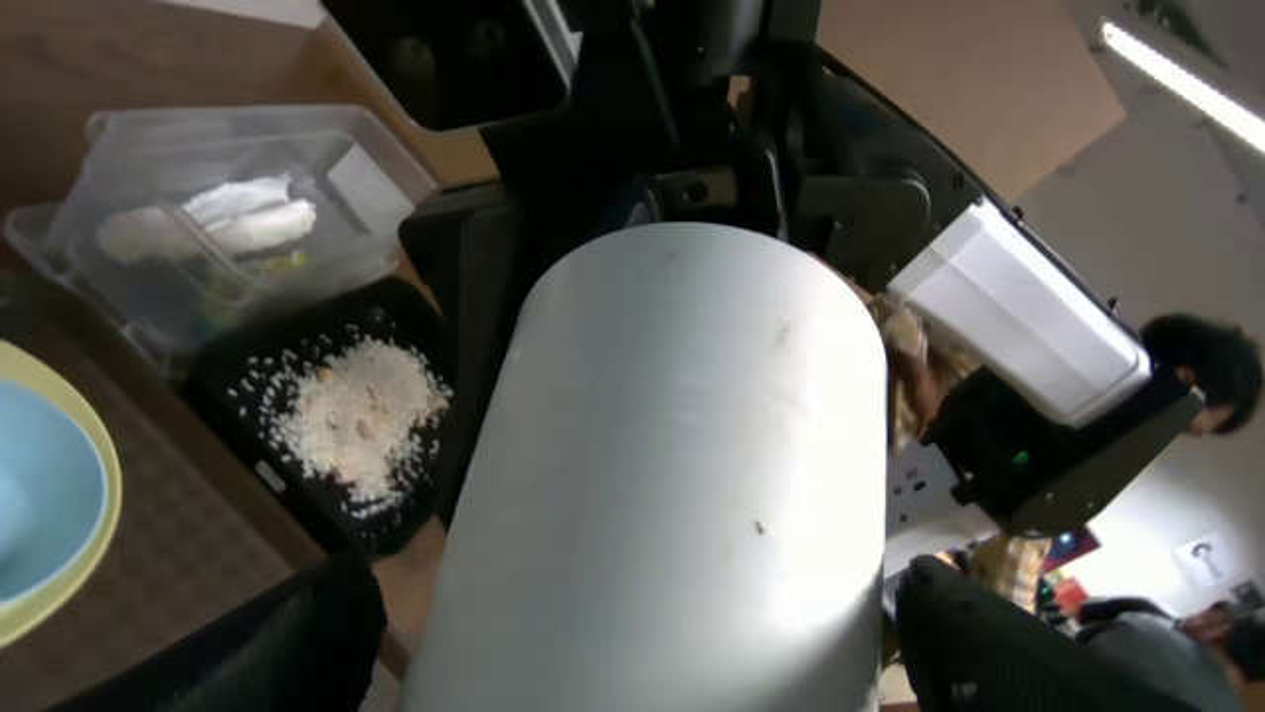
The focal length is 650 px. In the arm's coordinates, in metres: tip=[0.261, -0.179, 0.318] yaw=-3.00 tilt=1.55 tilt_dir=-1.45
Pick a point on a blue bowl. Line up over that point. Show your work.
Blue bowl: at (24, 503)
Where the gripper would land: (631, 583)
Gap right in the image ~ -0.100 m
Gap up in the image ~ 0.171 m
Image right, in the arm's axes = (cos(yaw), sin(yaw)) = (cos(-3.00), sin(-3.00)) = (-0.990, -0.141)
Image up, in the arm's axes = (-sin(yaw), cos(yaw)) = (0.141, -0.990)
Move = gap right * image right + gap up * image up = -0.100 * (-0.990, -0.141) + 0.171 * (0.141, -0.990) = (0.123, -0.155) m
New position = tip + move = (0.261, -0.179) + (0.123, -0.155) = (0.384, -0.334) m
Distance to move = sqrt(0.123**2 + (-0.155)**2) = 0.198 m
Already lined up (within 0.02 m)? 0.198 >= 0.02, so no
